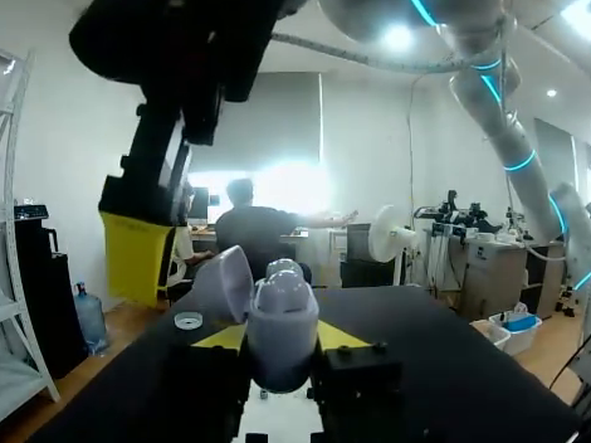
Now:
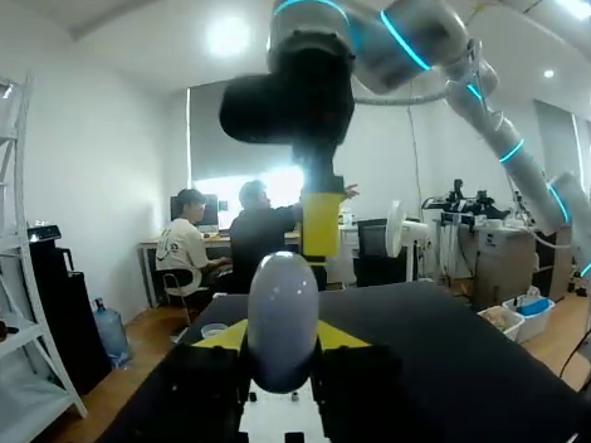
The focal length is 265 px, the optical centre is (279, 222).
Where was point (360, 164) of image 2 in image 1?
[354, 170]
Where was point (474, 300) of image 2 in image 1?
[460, 313]
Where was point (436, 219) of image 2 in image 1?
[427, 229]
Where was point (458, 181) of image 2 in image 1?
[452, 192]
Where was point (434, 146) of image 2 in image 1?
[430, 156]
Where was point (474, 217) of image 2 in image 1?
[466, 229]
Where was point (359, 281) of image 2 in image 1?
[344, 285]
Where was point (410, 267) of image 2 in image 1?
[397, 274]
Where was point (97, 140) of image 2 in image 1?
[93, 123]
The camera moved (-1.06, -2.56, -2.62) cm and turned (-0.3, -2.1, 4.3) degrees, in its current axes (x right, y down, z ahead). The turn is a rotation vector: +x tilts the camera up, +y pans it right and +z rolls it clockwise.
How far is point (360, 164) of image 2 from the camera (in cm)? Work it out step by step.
Match in image 1: (354, 170)
Lens distortion: small
With the camera's turn undone = (354, 170) rotated by (0.3, 2.1, -4.3) degrees = (360, 162)
Disparity in y = 162 - 164 = -2 px, too small to triangulate
Depth ~ 280.5 cm
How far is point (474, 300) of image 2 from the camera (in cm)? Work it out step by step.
Match in image 1: (460, 313)
Lens distortion: too large to triangulate
Depth ~ 167.6 cm
